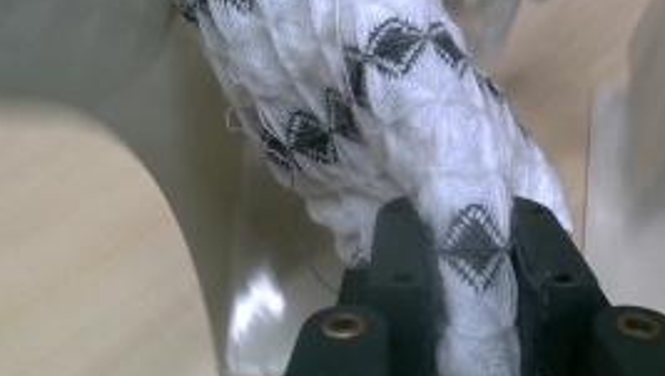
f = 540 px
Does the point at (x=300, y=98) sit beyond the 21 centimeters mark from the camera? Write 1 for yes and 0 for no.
0

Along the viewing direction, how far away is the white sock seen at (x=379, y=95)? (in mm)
92 millimeters

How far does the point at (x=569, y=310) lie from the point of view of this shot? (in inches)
2.8 inches

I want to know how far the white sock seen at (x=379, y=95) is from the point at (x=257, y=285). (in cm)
10.4 centimeters

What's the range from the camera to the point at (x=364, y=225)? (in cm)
12.0 centimeters

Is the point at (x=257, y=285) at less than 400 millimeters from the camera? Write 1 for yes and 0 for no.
1

